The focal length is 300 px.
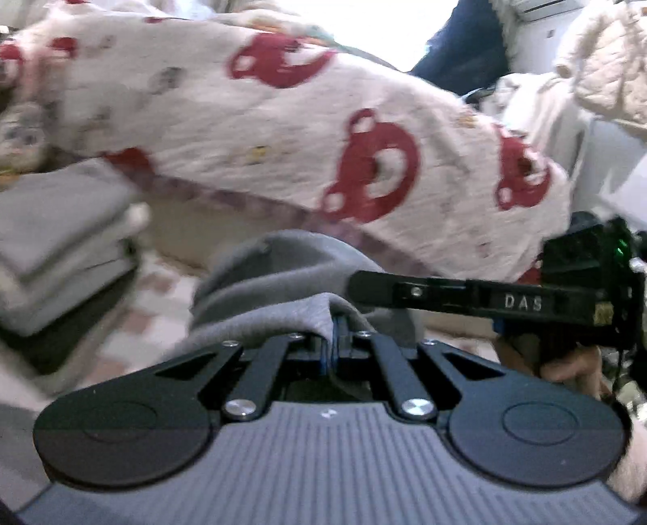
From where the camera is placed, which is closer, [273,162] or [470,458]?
[470,458]

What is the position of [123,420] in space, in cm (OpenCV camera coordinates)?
(-4.7, 3.7, 5.0)

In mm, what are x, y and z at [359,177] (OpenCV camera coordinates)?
(60, -171, 606)

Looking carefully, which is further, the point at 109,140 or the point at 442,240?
the point at 442,240

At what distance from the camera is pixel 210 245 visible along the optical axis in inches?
24.76

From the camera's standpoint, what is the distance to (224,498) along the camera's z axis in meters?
0.04

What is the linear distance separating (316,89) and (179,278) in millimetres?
503

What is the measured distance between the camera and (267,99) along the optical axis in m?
0.52

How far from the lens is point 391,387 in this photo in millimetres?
72

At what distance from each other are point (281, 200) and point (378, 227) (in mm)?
221

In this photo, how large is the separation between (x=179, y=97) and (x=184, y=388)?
609mm

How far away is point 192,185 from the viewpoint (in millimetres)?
555

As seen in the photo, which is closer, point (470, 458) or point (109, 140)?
point (470, 458)

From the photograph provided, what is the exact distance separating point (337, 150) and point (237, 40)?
0.32m

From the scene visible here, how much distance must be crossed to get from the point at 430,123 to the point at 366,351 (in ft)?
2.03

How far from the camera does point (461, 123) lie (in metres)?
0.60

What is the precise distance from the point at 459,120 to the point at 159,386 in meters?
0.72

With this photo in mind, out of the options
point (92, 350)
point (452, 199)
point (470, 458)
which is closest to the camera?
point (470, 458)

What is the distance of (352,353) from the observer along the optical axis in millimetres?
105

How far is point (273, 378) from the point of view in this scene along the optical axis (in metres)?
0.08

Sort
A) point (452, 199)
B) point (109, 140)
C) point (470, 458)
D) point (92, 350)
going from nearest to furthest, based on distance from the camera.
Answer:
point (470, 458)
point (92, 350)
point (109, 140)
point (452, 199)

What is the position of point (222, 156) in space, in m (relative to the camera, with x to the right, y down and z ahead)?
(-0.209, -0.202, 0.542)

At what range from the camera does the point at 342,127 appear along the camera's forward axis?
567mm
